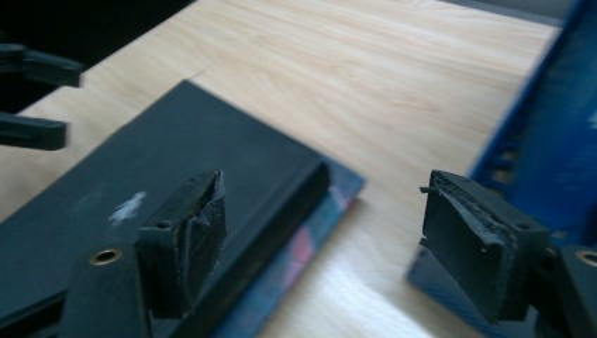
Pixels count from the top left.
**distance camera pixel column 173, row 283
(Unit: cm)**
6.7 centimetres

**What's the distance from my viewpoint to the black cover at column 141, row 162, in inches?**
8.4 inches

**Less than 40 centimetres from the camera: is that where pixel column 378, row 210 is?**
yes

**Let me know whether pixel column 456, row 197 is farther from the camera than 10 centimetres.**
no

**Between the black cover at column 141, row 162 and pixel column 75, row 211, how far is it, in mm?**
50 millimetres

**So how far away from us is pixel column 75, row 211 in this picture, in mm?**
197 millimetres

